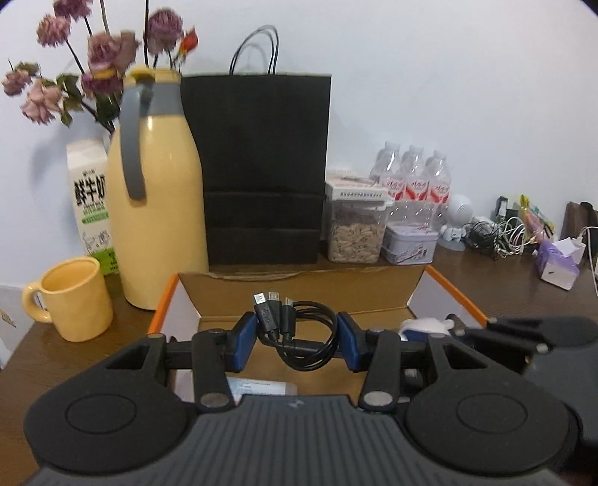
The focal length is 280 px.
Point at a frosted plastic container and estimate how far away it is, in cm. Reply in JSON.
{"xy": [358, 225], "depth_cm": 48.0}
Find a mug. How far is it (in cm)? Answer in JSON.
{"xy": [73, 291], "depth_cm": 24.2}
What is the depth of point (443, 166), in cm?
55.4
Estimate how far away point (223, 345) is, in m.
0.105
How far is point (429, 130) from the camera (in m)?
0.550
